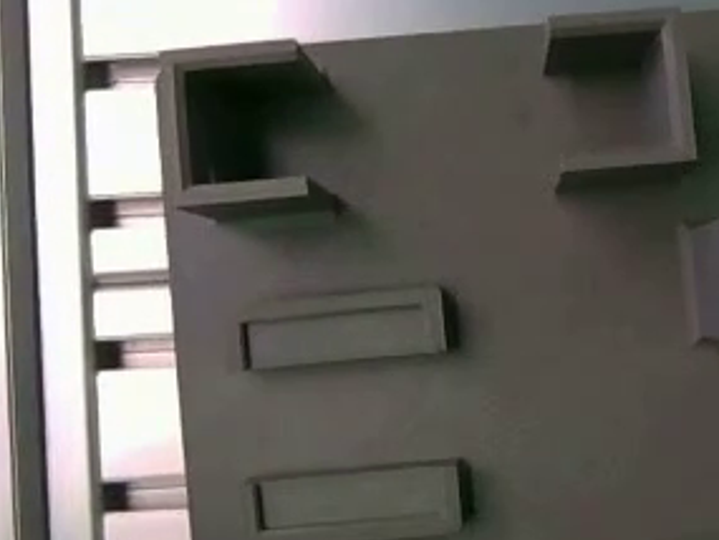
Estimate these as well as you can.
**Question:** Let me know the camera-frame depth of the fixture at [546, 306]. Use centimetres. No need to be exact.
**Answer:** 27

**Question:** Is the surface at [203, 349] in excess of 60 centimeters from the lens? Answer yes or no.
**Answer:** no

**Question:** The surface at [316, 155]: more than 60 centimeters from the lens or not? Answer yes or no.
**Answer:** no

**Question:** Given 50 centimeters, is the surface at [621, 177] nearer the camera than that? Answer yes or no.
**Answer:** yes

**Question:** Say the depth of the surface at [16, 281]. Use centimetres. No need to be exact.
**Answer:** 30

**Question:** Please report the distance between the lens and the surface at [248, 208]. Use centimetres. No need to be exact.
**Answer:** 26

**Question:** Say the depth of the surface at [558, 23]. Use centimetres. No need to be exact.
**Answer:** 24

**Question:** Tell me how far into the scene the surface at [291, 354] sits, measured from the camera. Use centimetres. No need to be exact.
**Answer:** 27

